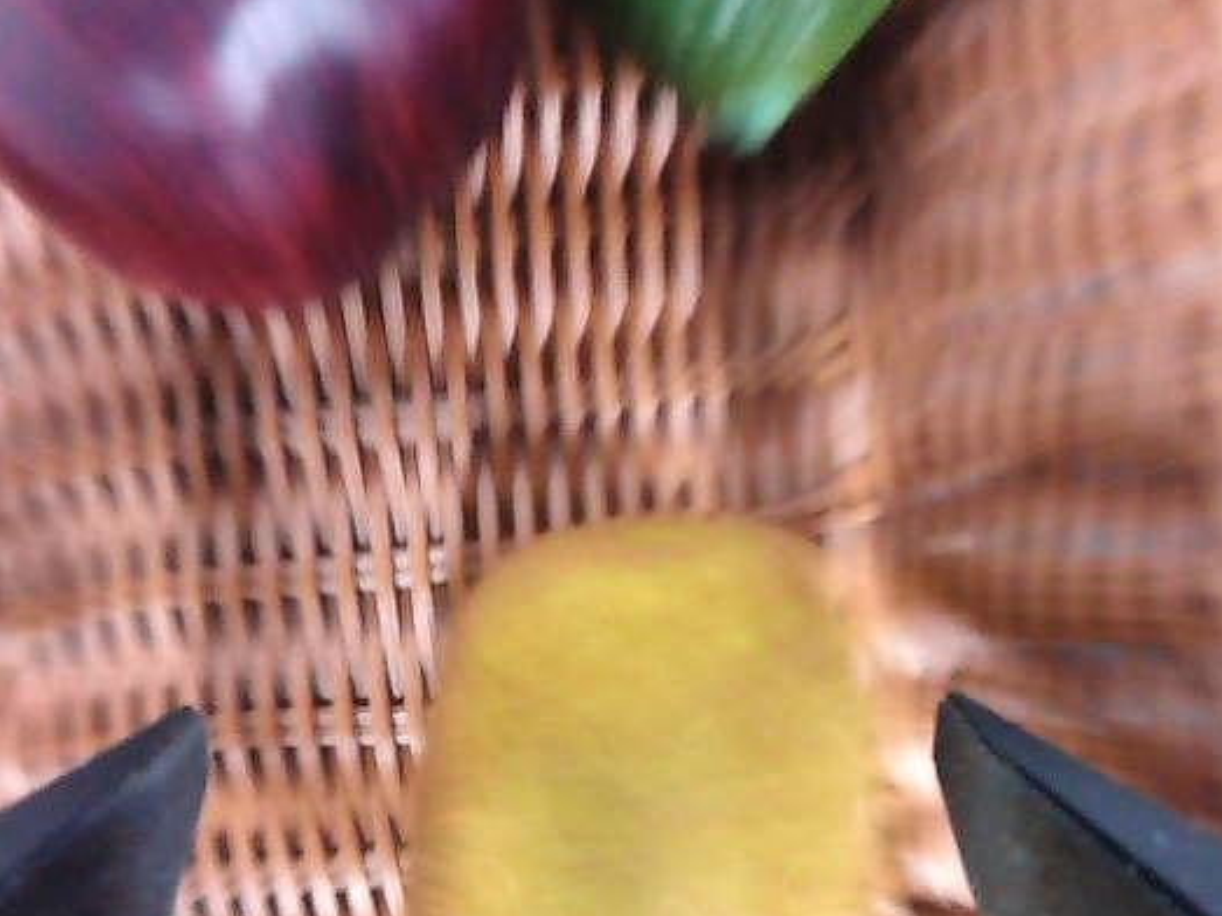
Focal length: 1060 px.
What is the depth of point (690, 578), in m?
0.116
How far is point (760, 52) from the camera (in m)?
0.113
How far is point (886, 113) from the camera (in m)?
0.140
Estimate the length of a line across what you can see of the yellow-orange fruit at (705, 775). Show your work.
Physical size ~ 5.3 cm
Edges: (417, 775), (879, 775)
Apparent size = 879 - 417 = 462 px
